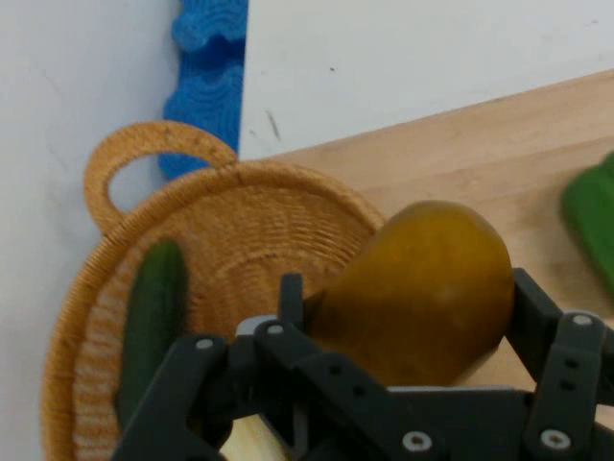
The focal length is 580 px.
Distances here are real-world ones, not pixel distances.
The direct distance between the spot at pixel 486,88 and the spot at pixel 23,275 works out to 386 millimeters.
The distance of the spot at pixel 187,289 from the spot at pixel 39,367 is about 166 millimeters.
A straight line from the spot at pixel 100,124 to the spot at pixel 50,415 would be 283 millimeters long.
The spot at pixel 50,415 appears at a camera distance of 381 millimeters.
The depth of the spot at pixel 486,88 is 422 millimeters.
